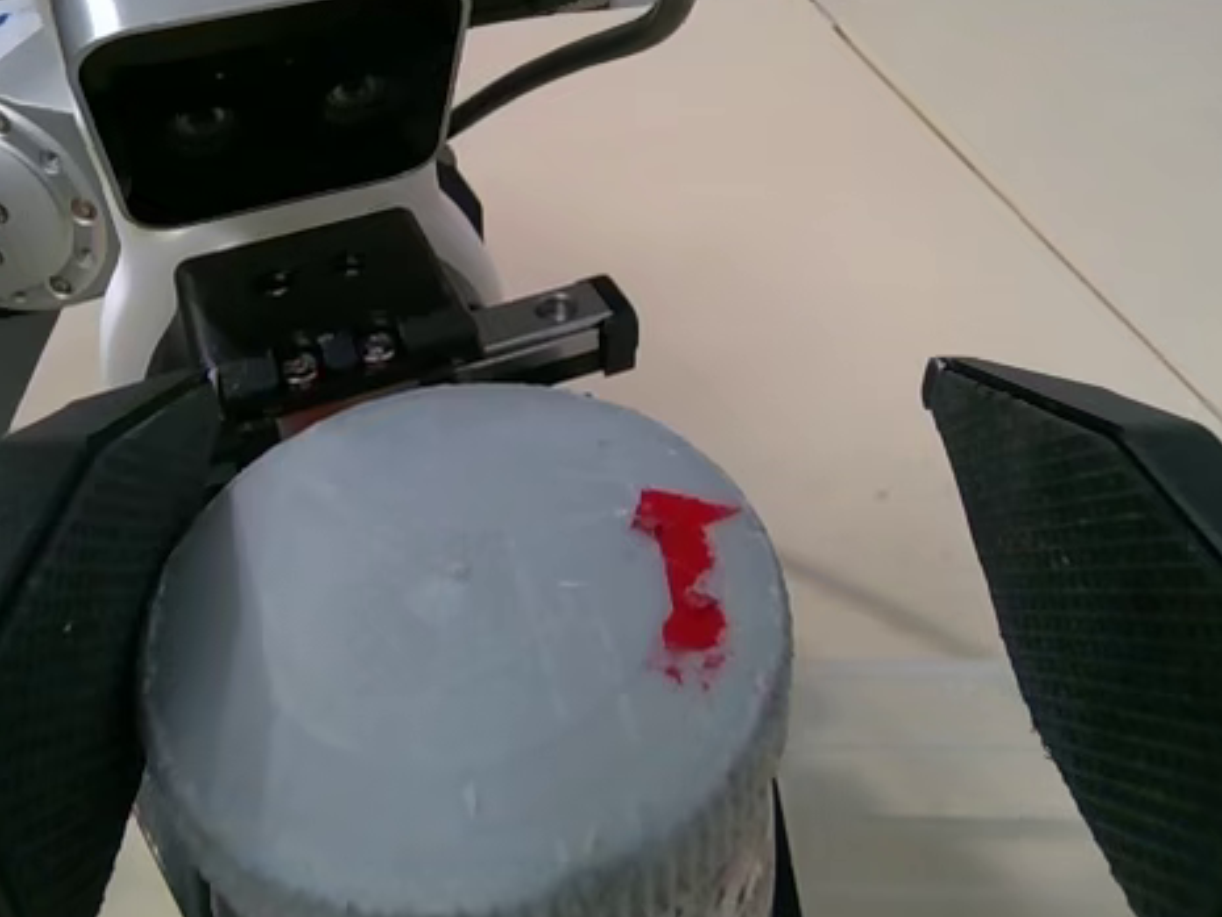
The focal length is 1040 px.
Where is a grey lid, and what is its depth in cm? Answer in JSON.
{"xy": [466, 610], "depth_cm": 7.5}
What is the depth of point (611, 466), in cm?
8.5
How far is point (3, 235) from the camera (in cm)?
21.7
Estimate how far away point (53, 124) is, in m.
0.207
